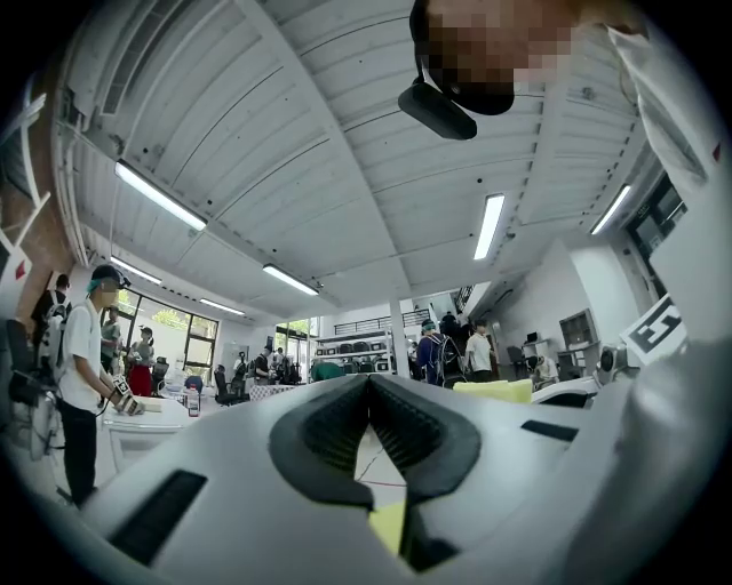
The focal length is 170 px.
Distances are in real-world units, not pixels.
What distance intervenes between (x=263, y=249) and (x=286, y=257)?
38.0 cm

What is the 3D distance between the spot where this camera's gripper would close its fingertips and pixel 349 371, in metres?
3.558

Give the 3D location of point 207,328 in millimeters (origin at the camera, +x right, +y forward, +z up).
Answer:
(-4537, 3863, -1070)

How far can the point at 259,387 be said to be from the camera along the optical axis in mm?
2796

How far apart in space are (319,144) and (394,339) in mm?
3490

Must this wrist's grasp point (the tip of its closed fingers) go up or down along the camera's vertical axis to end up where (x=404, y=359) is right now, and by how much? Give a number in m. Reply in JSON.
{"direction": "down", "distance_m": 1.361}

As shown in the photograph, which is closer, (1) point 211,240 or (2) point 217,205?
(2) point 217,205

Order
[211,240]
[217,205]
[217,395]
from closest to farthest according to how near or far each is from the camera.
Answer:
[217,205], [211,240], [217,395]

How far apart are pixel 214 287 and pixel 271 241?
7.130 ft

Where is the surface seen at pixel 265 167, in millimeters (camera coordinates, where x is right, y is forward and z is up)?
(-951, 1297, 1189)

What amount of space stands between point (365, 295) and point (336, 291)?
0.729 metres

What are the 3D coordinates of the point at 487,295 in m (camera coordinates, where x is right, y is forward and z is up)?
(3.427, 4.241, -0.112)

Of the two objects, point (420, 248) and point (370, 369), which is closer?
point (420, 248)

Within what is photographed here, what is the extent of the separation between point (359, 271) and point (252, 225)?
191.6 centimetres

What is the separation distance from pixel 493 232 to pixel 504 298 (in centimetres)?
413.0

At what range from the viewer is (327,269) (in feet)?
9.899

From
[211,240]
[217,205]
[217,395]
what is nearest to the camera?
[217,205]

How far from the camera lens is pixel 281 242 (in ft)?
7.488

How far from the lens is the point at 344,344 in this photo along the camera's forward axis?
365.3cm

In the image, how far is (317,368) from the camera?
2465 mm

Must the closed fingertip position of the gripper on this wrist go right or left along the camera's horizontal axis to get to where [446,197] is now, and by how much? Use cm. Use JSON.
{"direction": "right", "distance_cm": 95.3}

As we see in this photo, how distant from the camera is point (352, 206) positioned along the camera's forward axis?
1.866m

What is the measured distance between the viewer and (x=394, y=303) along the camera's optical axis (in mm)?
3939

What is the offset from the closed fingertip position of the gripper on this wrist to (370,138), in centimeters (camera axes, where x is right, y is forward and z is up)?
(3.0, 108.1, 136.8)

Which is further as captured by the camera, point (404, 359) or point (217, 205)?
point (404, 359)

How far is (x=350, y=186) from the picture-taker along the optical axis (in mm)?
1636

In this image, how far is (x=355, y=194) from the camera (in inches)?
68.06
